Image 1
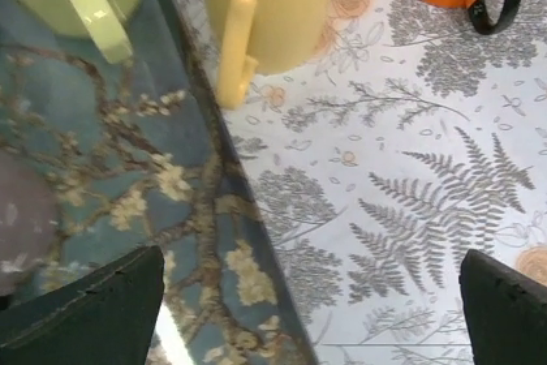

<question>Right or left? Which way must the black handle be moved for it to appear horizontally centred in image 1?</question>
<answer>Left</answer>
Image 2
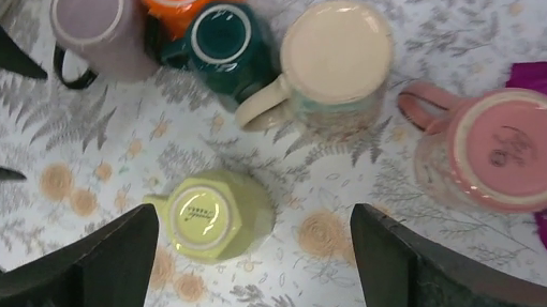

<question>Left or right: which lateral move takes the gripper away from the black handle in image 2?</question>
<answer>Right</answer>
